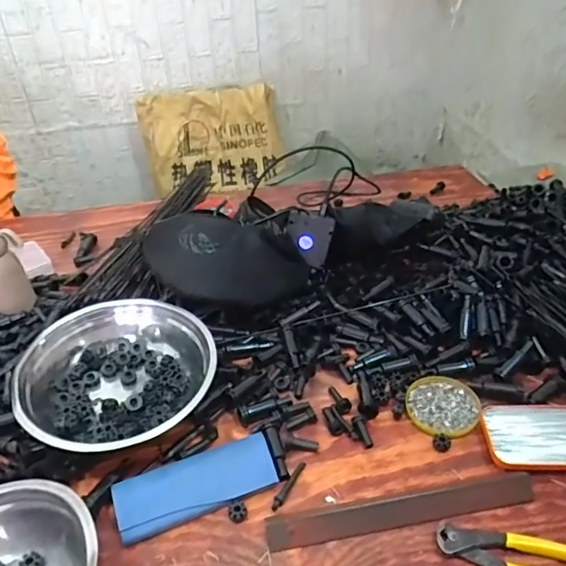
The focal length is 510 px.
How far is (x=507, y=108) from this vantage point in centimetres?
140.7

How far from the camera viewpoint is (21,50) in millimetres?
1647

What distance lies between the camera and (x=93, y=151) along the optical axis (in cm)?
187.2

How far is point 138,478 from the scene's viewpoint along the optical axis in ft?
1.707

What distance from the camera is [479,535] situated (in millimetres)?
474

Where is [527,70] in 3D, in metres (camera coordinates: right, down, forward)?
(0.614, -0.534, 1.273)

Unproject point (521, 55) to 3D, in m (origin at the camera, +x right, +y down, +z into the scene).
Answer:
(0.608, -0.580, 1.293)

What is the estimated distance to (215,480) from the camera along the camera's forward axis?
0.524 metres

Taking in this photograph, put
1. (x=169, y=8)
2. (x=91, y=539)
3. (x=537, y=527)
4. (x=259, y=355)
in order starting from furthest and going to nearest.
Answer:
1. (x=169, y=8)
2. (x=259, y=355)
3. (x=537, y=527)
4. (x=91, y=539)

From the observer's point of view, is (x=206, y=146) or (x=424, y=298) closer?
(x=424, y=298)

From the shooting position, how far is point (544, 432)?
55.5cm

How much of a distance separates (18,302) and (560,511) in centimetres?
76.0

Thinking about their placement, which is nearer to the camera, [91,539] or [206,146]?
[91,539]

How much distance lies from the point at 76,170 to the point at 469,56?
4.630 ft

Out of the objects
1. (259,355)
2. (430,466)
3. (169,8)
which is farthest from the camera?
(169,8)

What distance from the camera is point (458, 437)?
57.4cm

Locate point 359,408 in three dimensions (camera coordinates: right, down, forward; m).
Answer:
(0.091, 0.148, 0.600)

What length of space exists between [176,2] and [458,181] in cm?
112.7

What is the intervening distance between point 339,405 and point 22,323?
0.480 meters

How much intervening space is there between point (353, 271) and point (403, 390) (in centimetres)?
27.5

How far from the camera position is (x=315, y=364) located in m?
0.669

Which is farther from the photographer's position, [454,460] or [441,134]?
[441,134]

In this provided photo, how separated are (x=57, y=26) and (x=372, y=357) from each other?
1.569 meters
